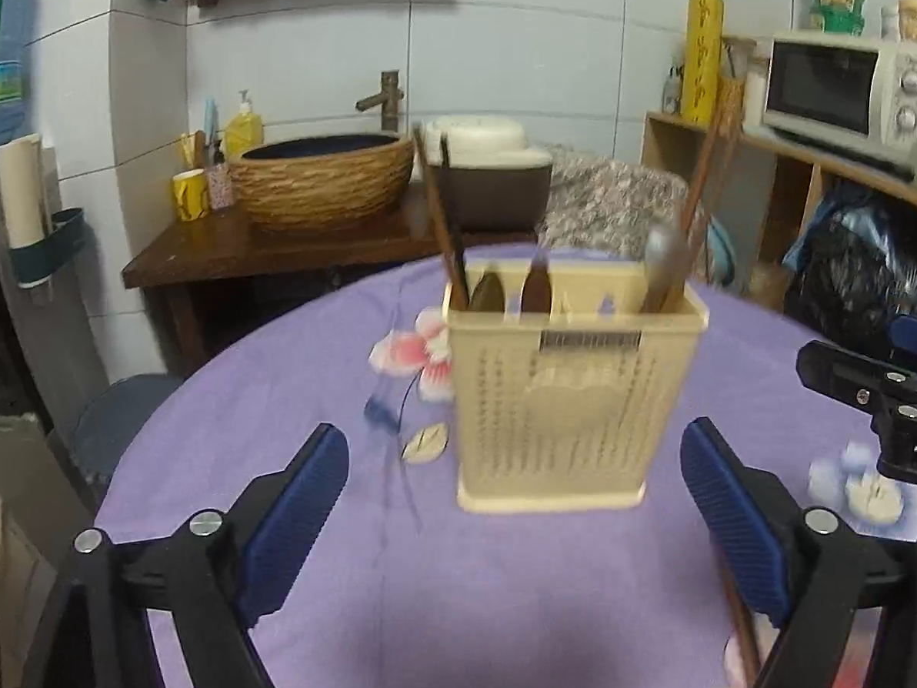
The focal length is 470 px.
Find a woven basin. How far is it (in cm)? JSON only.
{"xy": [327, 182], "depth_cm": 73.5}
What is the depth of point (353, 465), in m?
0.327
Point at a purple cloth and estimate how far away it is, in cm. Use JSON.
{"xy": [438, 643], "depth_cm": 20.9}
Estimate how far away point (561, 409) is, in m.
0.260
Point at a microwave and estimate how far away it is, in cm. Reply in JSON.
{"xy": [861, 98], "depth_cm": 68.6}
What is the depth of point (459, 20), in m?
1.047
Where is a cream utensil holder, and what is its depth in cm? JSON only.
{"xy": [566, 400], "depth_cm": 25.6}
